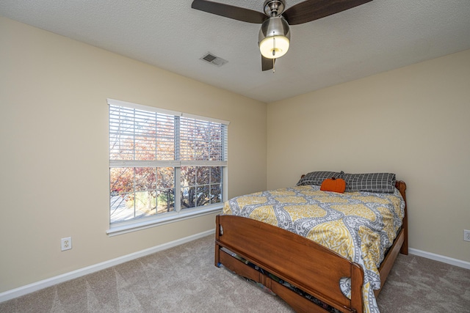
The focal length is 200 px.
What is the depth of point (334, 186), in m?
2.615
